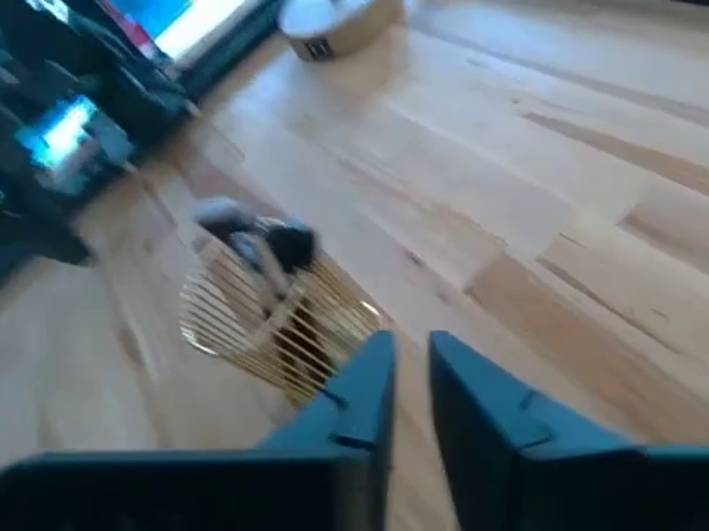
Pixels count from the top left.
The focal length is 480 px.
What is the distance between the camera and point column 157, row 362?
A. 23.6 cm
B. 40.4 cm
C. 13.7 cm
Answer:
B. 40.4 cm
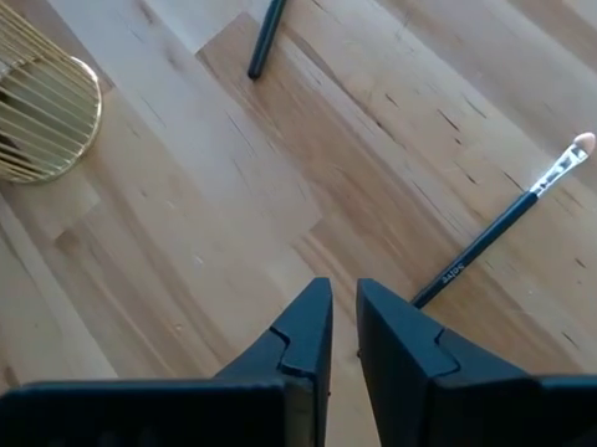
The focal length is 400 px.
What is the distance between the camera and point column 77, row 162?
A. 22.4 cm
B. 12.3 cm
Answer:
A. 22.4 cm
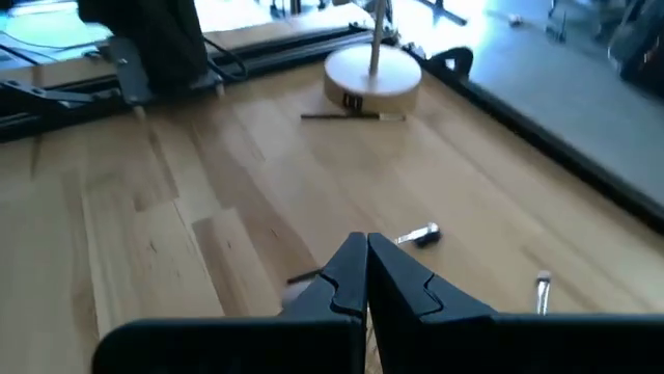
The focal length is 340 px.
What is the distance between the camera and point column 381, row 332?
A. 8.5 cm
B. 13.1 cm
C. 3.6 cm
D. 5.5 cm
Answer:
A. 8.5 cm
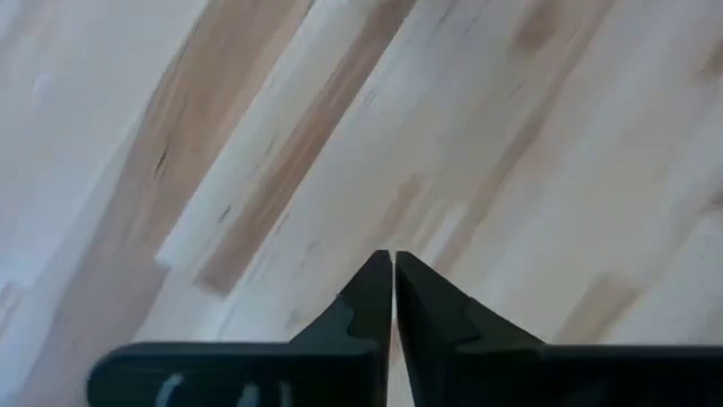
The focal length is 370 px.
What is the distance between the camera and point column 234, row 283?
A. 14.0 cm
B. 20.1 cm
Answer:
B. 20.1 cm
